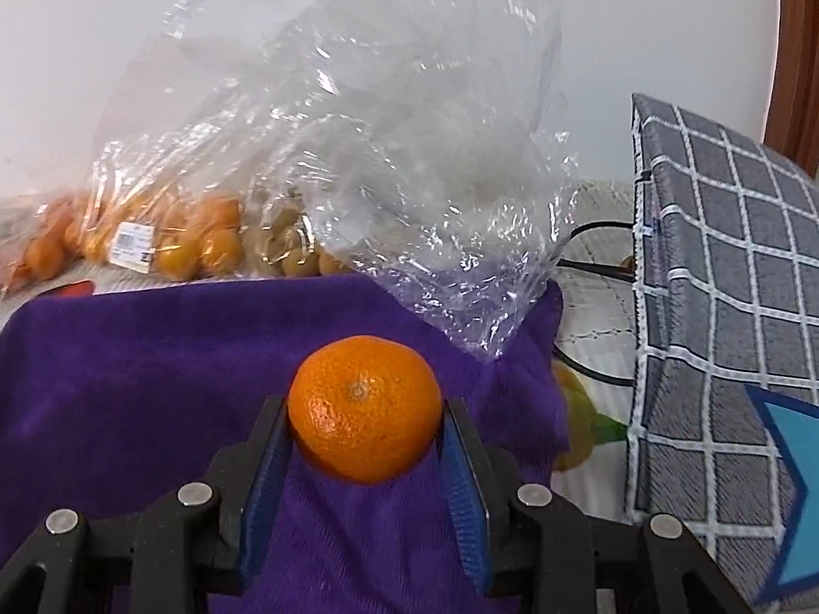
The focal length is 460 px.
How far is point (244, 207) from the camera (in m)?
0.33
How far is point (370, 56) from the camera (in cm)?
16.1
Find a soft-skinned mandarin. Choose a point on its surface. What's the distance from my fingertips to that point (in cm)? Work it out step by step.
Where the fingertips would meet: pixel (367, 419), depth ≈ 12.9 cm
Soft-skinned mandarin: pixel (363, 408), depth ≈ 10.4 cm
Ahead = object depth − fingertip depth = 10.4 − 12.9 = -2.5 cm
Right of the fingertips ≈ -0.1 cm
Down from the fingertips ≈ -1.0 cm
Distance = √(ahead² + right² + down²) = √((-2.5)² + (-0.1)² + (-1.0)²) = 2.7 cm
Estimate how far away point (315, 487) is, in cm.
18.7
